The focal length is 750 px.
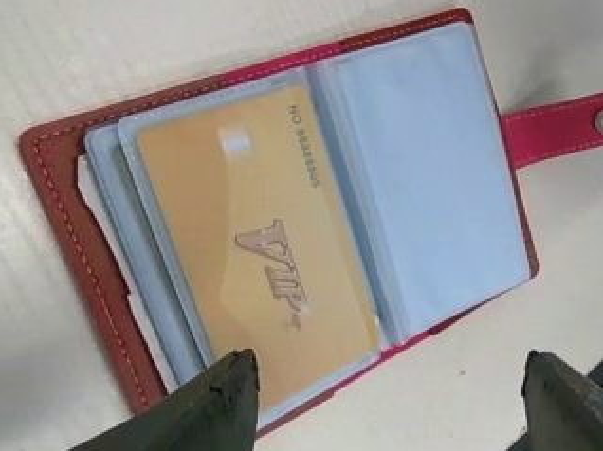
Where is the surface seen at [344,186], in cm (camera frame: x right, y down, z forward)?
(1.4, -1.2, 23.2)

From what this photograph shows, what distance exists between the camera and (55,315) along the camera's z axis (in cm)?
19.6

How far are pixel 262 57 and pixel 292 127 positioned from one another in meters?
0.024

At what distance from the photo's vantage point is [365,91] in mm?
235

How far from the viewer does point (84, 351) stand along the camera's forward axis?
0.200m

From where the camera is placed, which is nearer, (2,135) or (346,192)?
(2,135)

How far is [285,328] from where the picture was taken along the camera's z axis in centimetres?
21.7

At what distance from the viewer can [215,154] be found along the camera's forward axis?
0.679ft

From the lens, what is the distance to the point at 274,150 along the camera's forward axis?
0.216m

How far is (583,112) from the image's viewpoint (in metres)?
0.277

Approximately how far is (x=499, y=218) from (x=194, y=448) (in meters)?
0.181

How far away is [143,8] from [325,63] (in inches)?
2.10

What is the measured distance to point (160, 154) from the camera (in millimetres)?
200

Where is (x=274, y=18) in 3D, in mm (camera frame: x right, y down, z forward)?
(-8, -61, 229)

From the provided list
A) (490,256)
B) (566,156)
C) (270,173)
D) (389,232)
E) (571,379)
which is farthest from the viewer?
(566,156)

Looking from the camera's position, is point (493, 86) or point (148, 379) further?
point (493, 86)

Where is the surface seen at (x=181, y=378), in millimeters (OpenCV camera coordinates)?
(-33, 42, 208)

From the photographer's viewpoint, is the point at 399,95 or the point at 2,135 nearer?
the point at 2,135

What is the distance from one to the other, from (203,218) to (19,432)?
0.232ft

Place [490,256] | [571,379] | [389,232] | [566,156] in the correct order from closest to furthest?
[571,379]
[389,232]
[490,256]
[566,156]

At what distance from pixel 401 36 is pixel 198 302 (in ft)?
0.375

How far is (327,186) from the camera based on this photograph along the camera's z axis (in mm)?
226

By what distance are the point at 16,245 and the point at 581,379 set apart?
0.139 metres
